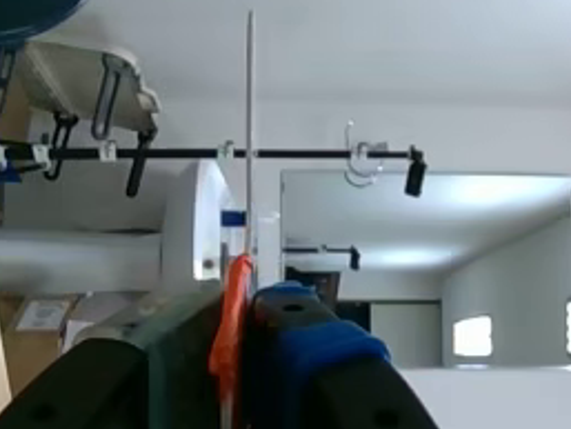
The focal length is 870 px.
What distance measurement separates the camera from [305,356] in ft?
0.326

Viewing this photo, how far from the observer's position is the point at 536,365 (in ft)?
8.181

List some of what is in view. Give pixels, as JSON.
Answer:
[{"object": "paddle", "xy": [247, 158]}]

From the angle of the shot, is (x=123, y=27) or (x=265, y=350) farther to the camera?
(x=123, y=27)

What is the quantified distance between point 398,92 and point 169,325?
236.7cm

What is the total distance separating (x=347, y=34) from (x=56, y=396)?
6.746ft

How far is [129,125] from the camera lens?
230.2 centimetres

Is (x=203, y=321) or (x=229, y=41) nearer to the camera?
(x=203, y=321)

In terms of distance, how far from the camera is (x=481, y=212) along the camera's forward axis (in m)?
2.667

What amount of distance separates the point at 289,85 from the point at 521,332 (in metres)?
1.035

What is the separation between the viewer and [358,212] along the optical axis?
275.4 centimetres

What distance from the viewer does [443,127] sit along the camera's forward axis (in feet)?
8.193

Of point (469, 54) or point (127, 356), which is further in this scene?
point (469, 54)

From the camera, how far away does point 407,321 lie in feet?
9.503

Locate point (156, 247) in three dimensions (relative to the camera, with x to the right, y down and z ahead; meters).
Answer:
(-0.349, 0.094, 2.388)

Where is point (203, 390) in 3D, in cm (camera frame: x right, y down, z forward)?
(-1.1, 2.3, 11.3)

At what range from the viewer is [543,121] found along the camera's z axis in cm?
247.6

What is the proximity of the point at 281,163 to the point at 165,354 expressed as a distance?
7.854 feet
